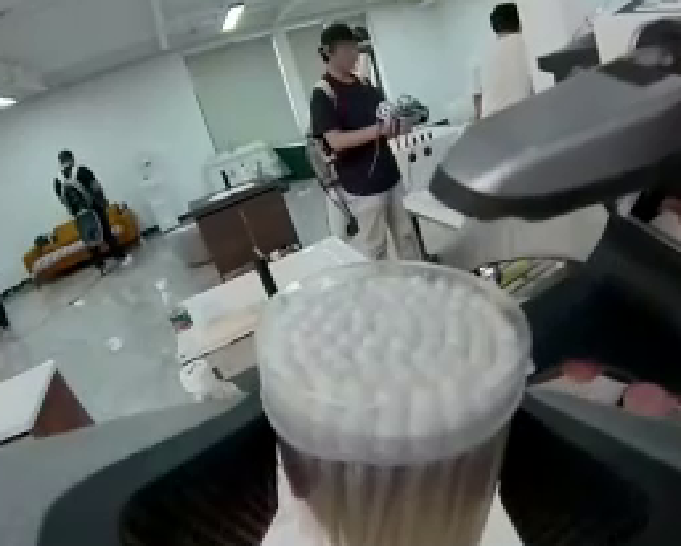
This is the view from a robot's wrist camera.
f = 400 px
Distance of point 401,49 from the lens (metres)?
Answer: 4.830 metres
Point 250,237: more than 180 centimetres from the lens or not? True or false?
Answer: True
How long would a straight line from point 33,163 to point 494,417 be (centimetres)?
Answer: 697.0 centimetres
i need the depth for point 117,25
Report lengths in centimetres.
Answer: 391.2 centimetres
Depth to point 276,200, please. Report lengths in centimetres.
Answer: 345.5 centimetres
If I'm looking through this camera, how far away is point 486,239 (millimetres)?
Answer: 1037 millimetres
